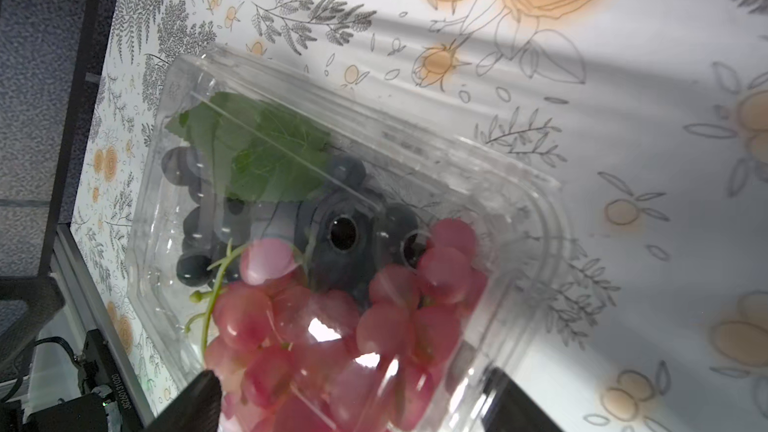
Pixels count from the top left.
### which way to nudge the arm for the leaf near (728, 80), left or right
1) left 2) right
2

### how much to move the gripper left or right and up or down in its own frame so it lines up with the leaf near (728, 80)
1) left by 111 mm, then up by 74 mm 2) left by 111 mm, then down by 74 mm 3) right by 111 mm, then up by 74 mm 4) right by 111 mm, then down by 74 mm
3

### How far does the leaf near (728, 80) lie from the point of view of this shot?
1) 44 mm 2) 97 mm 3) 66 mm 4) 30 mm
2

